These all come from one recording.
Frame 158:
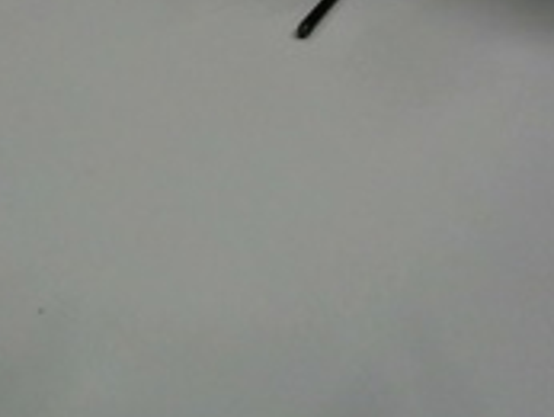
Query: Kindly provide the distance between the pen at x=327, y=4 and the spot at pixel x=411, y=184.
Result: 143mm
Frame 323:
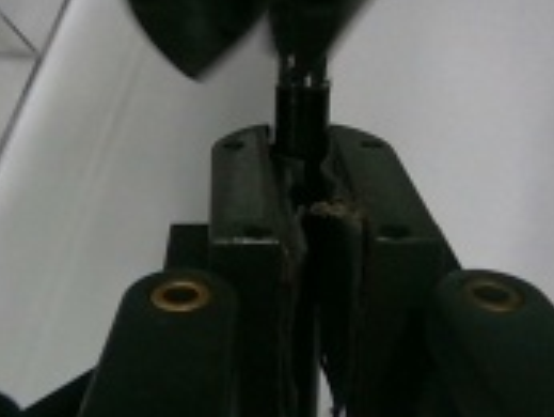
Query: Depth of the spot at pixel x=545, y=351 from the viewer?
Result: 66mm
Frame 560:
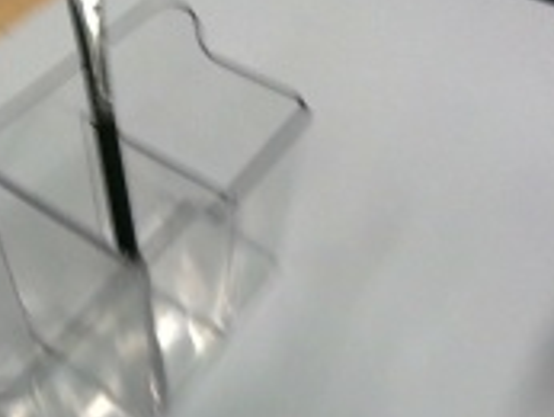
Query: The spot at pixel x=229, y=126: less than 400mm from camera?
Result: yes
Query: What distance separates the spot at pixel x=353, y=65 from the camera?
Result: 363mm
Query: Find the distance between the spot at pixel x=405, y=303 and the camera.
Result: 279mm
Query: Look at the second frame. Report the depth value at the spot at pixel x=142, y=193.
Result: 211mm
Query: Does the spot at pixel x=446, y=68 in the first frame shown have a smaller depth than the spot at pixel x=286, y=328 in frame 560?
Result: no
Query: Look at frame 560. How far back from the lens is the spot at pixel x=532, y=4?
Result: 406mm
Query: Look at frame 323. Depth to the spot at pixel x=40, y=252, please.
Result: 212mm
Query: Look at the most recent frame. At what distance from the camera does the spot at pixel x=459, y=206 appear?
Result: 310mm
